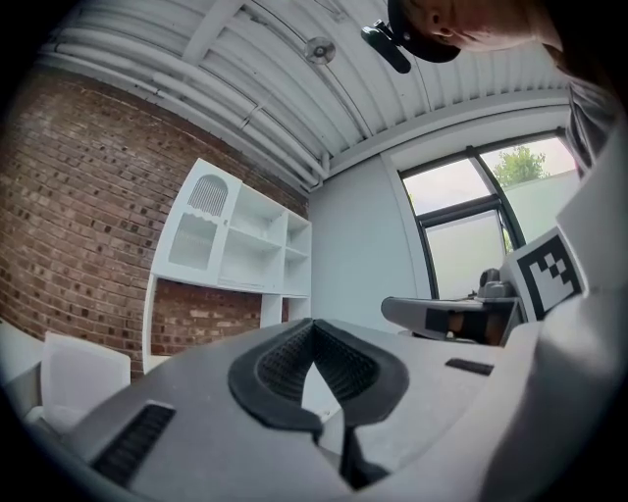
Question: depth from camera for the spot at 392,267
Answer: 111.1cm.

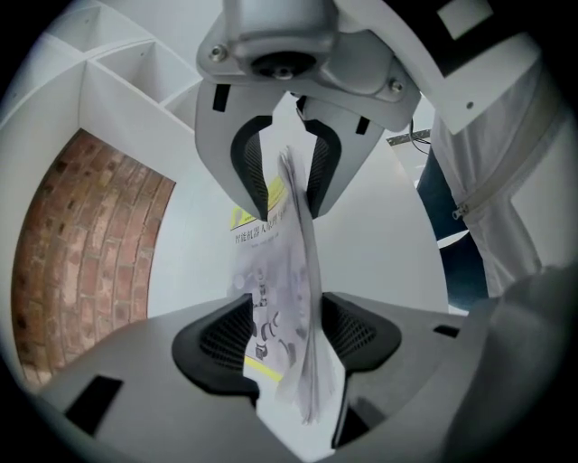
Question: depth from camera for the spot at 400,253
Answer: 11.3cm.

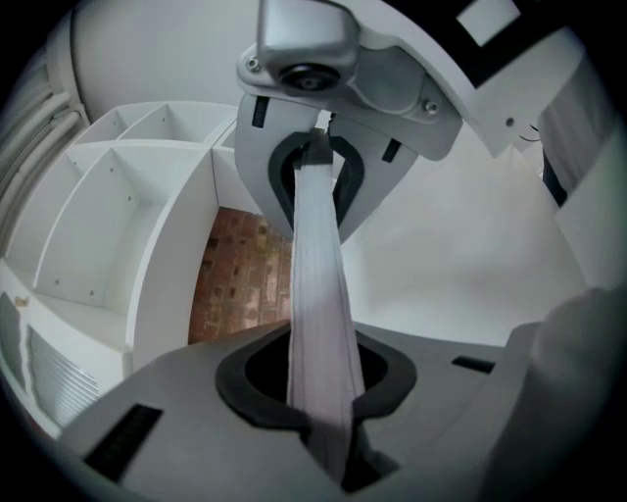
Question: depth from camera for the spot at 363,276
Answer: 47.2cm.

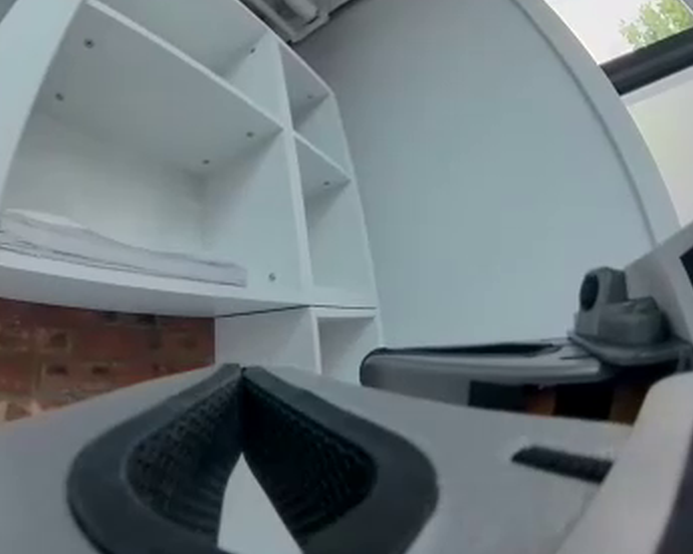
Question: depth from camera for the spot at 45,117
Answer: 28.2cm.

